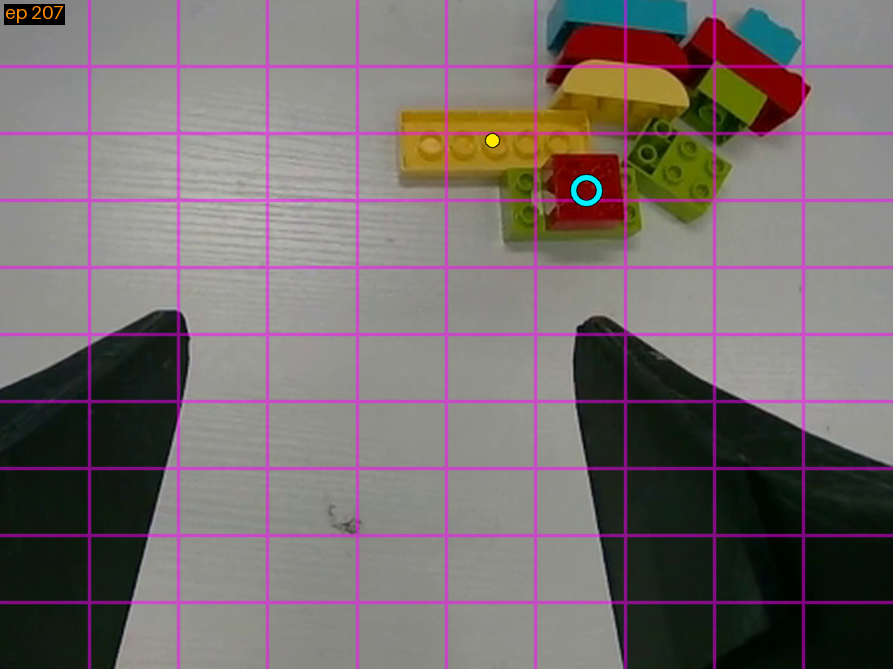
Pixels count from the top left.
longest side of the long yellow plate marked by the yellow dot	9.5 centimetres.
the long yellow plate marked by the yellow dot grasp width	3.3 centimetres.
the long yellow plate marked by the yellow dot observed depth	37.8 centimetres.
